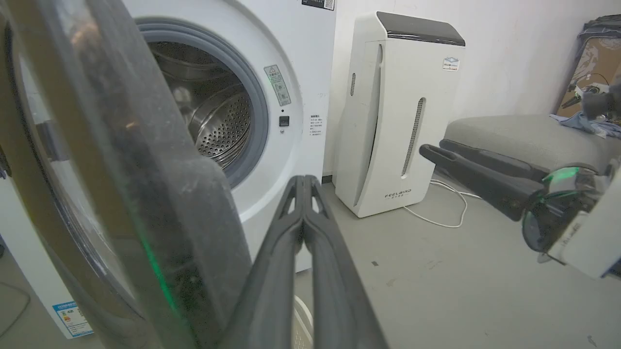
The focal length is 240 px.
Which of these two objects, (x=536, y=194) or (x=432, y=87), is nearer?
(x=536, y=194)

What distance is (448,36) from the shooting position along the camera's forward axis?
774 mm

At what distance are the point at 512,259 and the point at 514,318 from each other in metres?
0.271

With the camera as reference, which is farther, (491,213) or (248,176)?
(491,213)

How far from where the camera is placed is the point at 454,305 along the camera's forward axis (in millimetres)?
651

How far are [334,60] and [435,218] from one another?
0.809 m

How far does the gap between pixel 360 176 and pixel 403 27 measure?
1.710 feet

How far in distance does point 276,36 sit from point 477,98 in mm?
1411

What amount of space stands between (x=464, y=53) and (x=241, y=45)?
0.795 metres

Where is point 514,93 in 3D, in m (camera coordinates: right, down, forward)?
(1.326, -0.481, 1.446)

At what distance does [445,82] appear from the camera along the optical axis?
82.0 cm

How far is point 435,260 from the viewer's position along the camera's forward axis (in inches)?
31.48

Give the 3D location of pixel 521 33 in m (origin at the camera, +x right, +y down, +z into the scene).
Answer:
(1.212, -0.770, 1.254)

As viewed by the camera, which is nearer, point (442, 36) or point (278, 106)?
point (278, 106)

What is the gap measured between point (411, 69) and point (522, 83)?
1.262m

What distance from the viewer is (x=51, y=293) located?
43.2cm

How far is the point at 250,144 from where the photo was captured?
1.633 ft

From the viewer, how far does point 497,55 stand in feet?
4.114

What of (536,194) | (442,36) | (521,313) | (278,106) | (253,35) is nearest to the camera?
(536,194)

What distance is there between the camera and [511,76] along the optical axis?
1366 mm

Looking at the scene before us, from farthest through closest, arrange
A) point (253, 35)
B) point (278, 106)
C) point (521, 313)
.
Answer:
point (521, 313), point (278, 106), point (253, 35)

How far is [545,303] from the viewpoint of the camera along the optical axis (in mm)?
654

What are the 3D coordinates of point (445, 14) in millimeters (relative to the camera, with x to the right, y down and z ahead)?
(632, -708, 1043)
